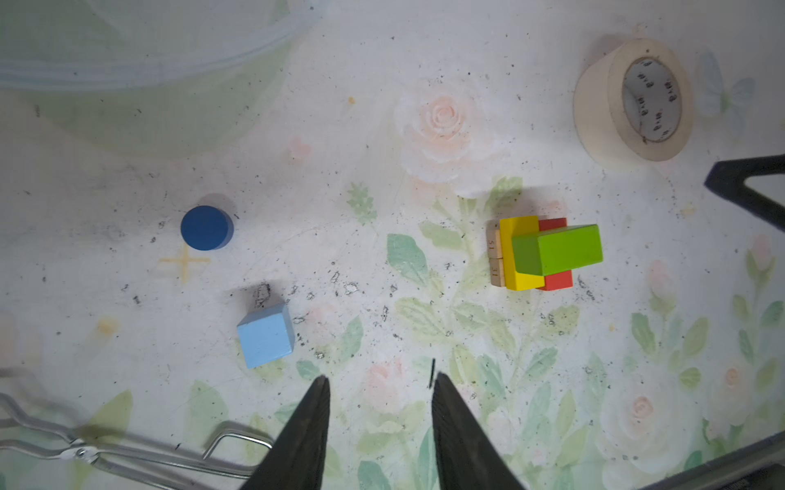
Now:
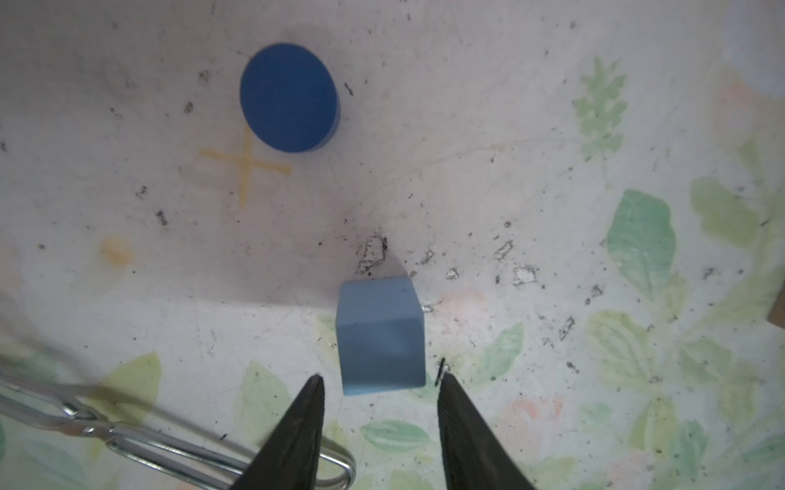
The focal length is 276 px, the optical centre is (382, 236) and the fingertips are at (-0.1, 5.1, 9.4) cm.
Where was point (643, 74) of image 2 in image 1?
[375, 185]
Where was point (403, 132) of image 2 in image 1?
[267, 230]
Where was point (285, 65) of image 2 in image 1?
[202, 213]
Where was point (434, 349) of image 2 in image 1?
[311, 344]
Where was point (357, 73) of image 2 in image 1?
[240, 209]
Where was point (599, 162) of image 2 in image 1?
[369, 224]
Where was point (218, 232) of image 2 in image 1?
[170, 301]
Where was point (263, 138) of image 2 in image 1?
[193, 246]
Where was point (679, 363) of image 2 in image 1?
[457, 319]
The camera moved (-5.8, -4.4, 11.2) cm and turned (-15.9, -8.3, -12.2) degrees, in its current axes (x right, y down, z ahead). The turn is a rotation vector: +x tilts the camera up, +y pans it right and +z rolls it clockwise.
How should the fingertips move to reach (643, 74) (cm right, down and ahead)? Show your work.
Same point in image 1: (375, 185)
Lens distortion: small
Without the rotation = (375, 185) rotated by (15.9, 8.3, 12.2) degrees = (437, 103)
Disparity in x = 437 - 643 = -206 px
Pixels from centre = 437 - 382 = 55 px
Depth = (focal length * move right - pixels from centre * move ahead) / disparity = (276 * (-5.8) - 55 * 11.2) / (-206) = (-1600.8 - 616) / (-206) = -2216.8 / (-206) = 10.8 cm
Right of the camera ~ 10.2 cm
Down from the camera ~ -5.9 cm
Offset = (right, down, depth) - fingertips = (10.2, -5.9, 10.8) - (-0.1, 5.1, 9.4) = (10.3, -11.0, 1.4) cm
If I closed now, would that point be between the fingertips? no
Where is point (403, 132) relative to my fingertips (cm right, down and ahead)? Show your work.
Same point in image 1: (267, 230)
Lens distortion: small
Without the rotation = (267, 230) rotated by (15.9, 8.3, 12.2) degrees = (318, 133)
Disparity in x = 318 - 403 = -85 px
Pixels from centre = 318 - 382 = -64 px
Depth = (focal length * move right - pixels from centre * move ahead) / disparity = (276 * (-5.8) - (-64) * 11.2) / (-85) = (-1600.8 - (-716.8)) / (-85) = -884 / (-85) = 10.4 cm
Right of the camera ~ 0.8 cm
Down from the camera ~ -3.7 cm
Offset = (right, down, depth) - fingertips = (0.8, -3.7, 10.4) - (-0.1, 5.1, 9.4) = (0.9, -8.8, 1.0) cm
If I closed now, would that point be between the fingertips? no
